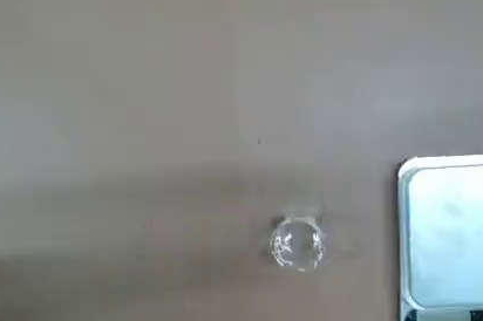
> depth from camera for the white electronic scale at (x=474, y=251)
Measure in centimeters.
About 44.2 centimeters.
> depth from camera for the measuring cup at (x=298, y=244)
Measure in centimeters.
About 47.9 centimeters.
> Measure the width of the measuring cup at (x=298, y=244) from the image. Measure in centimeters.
About 5.7 centimeters.
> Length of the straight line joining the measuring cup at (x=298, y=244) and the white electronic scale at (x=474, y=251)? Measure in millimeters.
About 176 millimeters.
